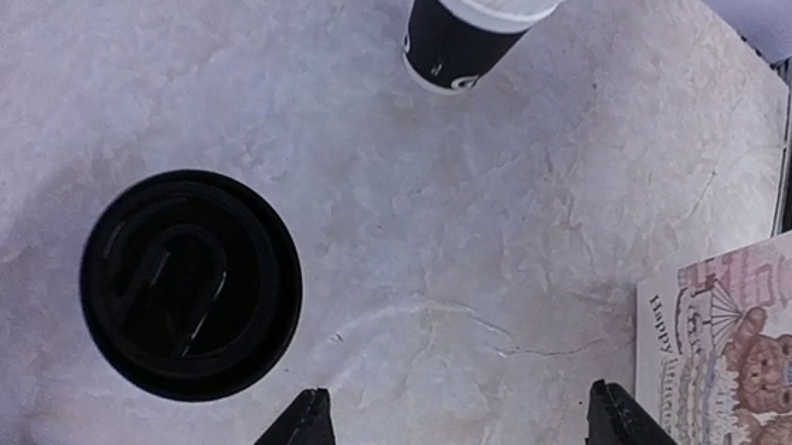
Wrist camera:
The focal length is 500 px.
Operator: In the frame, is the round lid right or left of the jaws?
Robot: Left
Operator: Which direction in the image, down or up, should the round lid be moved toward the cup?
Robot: Up
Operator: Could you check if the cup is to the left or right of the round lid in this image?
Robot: Right
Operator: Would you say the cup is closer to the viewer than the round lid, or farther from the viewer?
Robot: Farther
